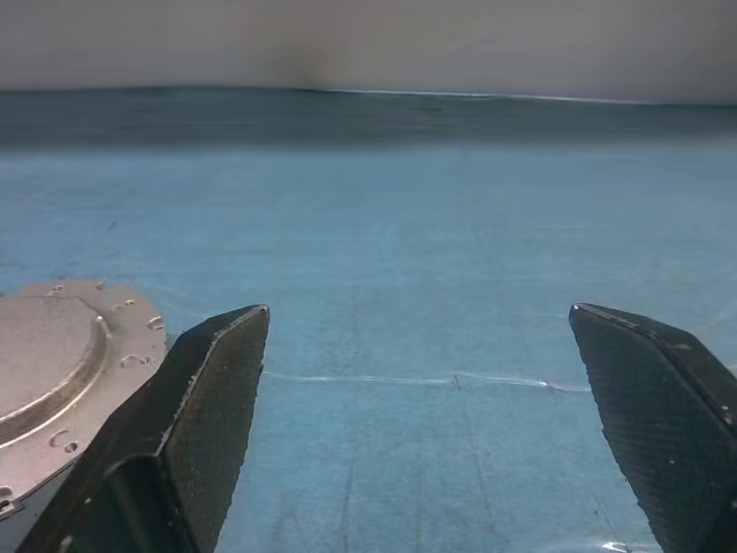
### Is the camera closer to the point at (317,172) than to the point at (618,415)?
nope

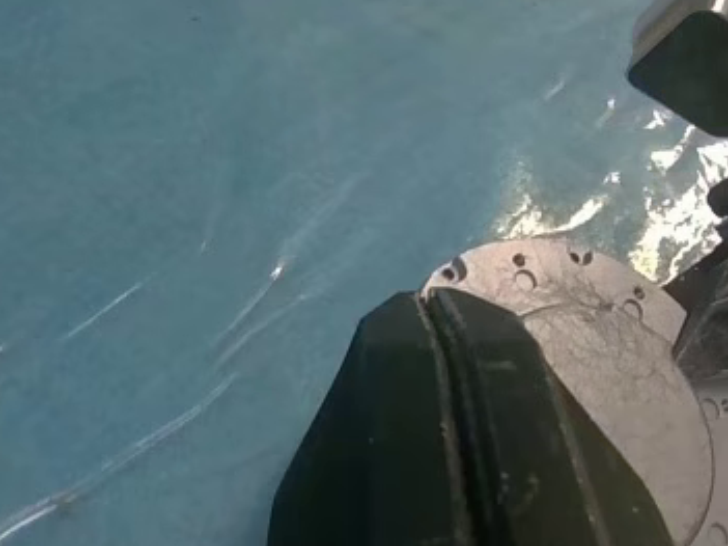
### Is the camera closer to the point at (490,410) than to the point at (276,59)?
yep

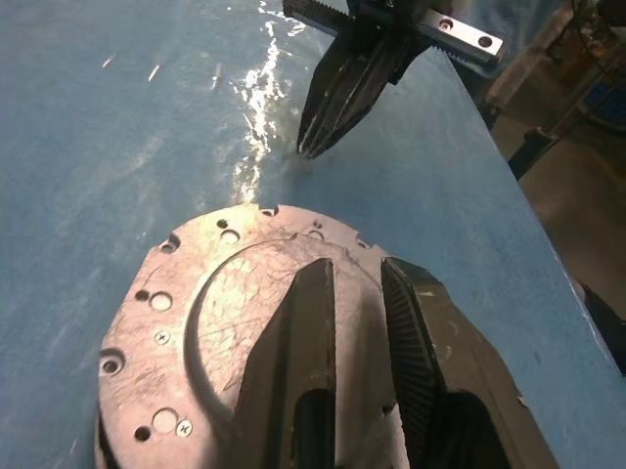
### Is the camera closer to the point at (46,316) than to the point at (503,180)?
yep

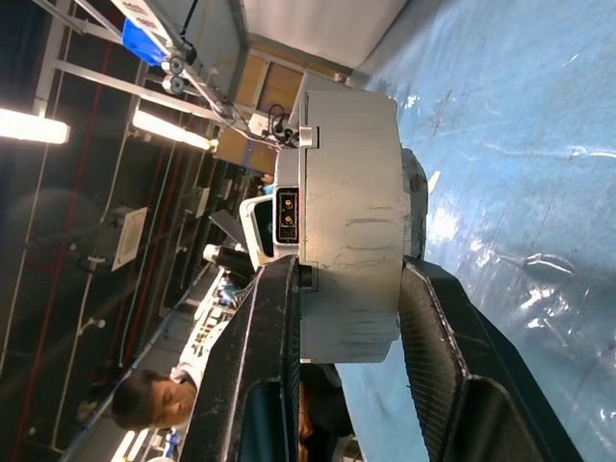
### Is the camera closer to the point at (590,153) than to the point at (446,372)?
nope

